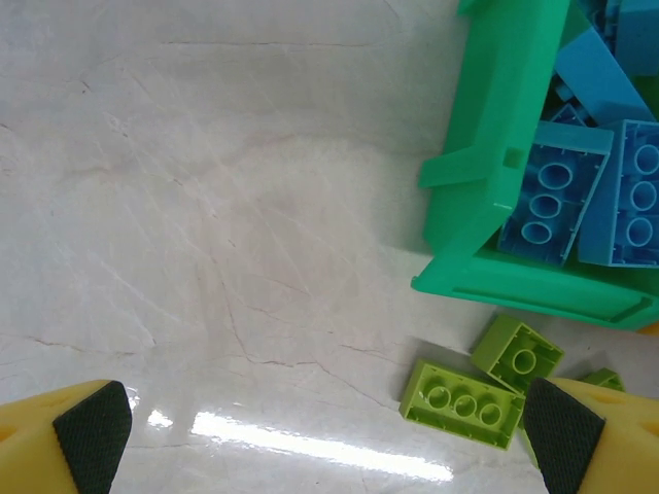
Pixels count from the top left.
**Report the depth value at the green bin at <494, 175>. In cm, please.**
It's about 13.8 cm away.

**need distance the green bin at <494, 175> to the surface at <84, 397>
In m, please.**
Just about 0.132 m.

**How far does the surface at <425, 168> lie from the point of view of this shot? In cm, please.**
20.6 cm or so.

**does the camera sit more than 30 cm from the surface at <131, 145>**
No

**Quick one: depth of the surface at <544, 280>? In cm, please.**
17.9 cm, roughly.

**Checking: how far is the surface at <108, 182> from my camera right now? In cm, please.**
Approximately 19.1 cm.

